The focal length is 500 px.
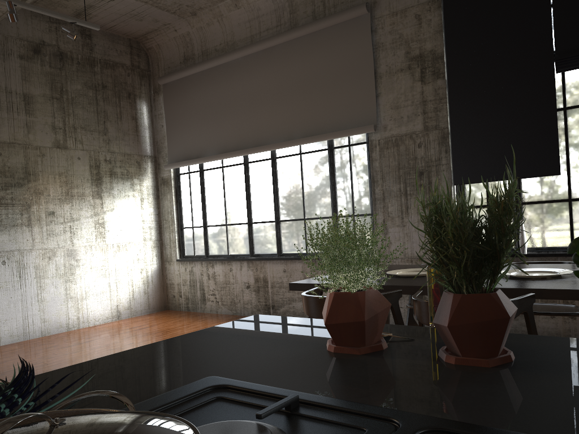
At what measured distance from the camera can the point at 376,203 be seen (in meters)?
7.05

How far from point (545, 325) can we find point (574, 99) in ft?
8.51

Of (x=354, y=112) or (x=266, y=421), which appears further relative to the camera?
(x=354, y=112)

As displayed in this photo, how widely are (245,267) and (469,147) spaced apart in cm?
417

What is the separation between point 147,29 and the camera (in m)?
9.18

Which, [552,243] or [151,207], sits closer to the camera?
[552,243]

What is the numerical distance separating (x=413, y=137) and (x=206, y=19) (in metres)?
4.40

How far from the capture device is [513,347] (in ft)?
3.08

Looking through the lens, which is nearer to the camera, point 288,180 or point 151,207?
point 288,180

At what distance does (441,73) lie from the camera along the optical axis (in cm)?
640

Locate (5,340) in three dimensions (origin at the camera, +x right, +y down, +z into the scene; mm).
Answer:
(-4259, 1613, 7527)

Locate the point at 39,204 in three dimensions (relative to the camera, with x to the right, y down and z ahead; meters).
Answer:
(-4.00, -0.46, 8.01)

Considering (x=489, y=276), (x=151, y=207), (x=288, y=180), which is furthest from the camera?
(x=151, y=207)

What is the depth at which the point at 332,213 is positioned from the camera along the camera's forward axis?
7608 millimetres

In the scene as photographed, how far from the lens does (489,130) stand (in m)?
6.10

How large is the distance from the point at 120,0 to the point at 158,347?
829 cm

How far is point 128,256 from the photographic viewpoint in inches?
365

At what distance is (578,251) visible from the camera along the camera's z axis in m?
0.76

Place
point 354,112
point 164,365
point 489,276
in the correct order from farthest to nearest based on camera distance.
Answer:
1. point 354,112
2. point 164,365
3. point 489,276

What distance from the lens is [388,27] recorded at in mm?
6806

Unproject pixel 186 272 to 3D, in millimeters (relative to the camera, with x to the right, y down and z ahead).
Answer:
(-1965, 753, 9544)

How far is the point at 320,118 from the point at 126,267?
4.53 metres

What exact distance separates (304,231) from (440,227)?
23.1 feet
